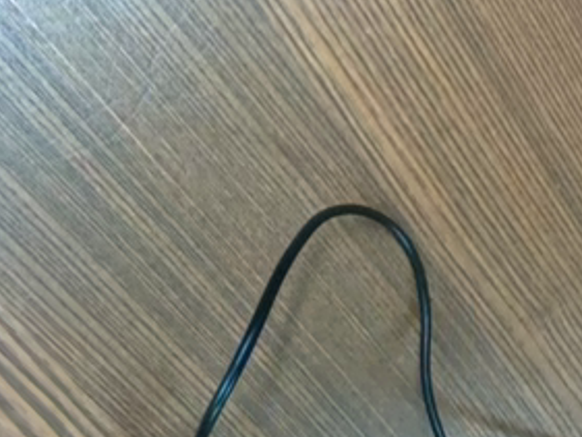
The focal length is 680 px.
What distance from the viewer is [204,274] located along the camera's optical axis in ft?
0.725

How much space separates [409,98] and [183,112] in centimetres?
7.3

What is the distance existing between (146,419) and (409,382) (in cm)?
9.1

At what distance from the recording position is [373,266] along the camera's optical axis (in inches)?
8.97

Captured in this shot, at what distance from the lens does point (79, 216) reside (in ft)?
0.704

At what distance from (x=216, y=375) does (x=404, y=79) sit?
0.382 ft

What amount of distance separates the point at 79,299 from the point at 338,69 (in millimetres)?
110

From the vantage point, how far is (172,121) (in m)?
0.216

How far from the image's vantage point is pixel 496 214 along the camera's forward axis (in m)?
0.232

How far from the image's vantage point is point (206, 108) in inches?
8.52

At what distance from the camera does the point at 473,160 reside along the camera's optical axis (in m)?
0.229

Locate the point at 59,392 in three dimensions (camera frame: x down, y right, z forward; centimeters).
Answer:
(5.6, -7.4, 21.8)

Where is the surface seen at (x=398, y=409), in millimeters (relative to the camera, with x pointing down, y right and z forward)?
(68, 39, 234)

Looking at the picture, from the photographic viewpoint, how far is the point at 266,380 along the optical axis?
0.744 ft

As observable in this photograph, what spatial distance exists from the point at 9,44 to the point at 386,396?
0.537 feet

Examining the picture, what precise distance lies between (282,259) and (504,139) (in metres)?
0.087

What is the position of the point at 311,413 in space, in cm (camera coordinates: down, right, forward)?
(6.8, 0.7, 23.0)

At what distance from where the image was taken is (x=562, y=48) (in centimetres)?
23.0

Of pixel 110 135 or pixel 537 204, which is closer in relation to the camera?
pixel 110 135
